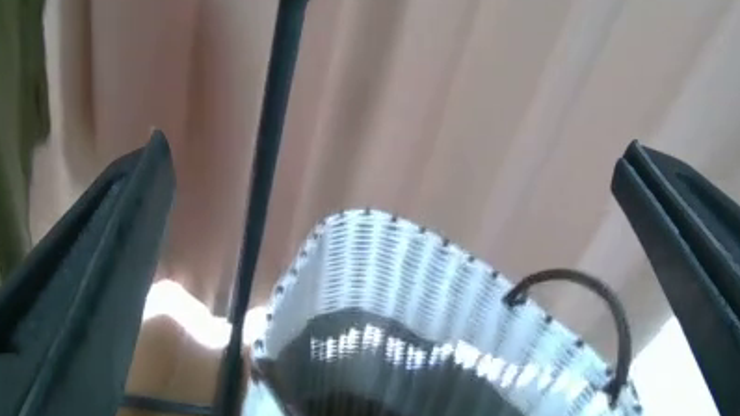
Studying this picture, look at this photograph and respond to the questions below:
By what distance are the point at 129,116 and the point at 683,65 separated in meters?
0.741

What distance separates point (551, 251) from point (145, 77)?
27.13 inches

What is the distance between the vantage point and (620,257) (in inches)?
39.95

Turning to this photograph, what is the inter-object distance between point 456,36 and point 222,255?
1.748ft

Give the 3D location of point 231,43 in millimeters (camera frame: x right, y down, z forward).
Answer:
(-183, -217, 784)

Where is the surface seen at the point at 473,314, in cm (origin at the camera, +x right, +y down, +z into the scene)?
(11.5, 11.9, 68.3)

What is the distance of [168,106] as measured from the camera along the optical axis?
821mm

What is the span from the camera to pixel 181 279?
1.057 meters

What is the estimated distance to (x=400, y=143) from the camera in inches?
36.00

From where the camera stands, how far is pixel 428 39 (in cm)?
81.5

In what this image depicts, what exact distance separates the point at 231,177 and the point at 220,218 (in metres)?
0.084

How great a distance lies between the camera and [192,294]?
1.075 m

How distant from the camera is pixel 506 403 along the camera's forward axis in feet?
2.286

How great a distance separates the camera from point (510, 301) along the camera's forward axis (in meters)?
0.652

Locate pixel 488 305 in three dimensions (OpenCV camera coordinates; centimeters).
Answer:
(12.8, 10.5, 66.1)

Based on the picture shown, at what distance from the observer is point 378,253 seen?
73.5cm

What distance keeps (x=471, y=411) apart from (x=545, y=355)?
159mm

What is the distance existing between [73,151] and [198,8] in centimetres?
27.1
